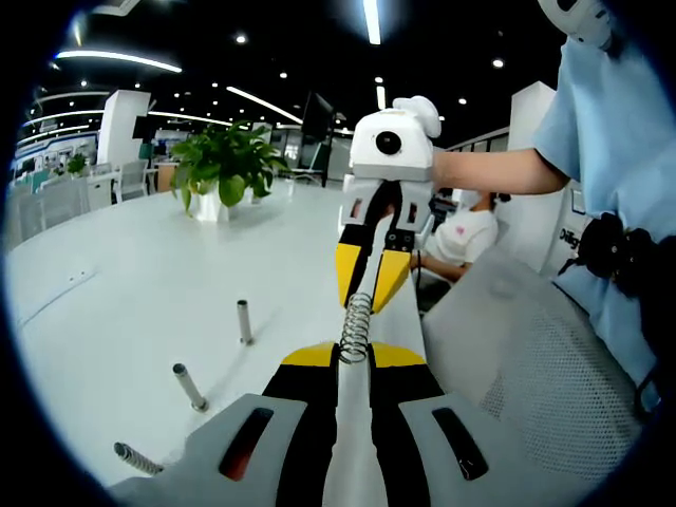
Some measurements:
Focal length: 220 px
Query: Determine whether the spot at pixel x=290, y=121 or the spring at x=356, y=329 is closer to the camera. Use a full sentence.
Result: Depth-wise, of the spot at pixel x=290, y=121 and the spring at x=356, y=329, the nearer is the spring at x=356, y=329.
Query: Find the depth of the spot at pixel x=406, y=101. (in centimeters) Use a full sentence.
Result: Relative to the camera, the spot at pixel x=406, y=101 sits at a depth of 18.4 cm.
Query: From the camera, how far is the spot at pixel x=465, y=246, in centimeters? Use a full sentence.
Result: From where the picture was taken, the spot at pixel x=465, y=246 is about 92.3 cm away.
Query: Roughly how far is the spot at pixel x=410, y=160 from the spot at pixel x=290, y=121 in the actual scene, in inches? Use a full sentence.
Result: The spot at pixel x=410, y=160 and the spot at pixel x=290, y=121 sit about 256.3 in from each other.
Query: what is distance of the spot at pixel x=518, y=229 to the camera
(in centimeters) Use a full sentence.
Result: In this image, the depth of the spot at pixel x=518, y=229 is roughly 130.4 cm.
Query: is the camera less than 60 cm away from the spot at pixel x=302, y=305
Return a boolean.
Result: true
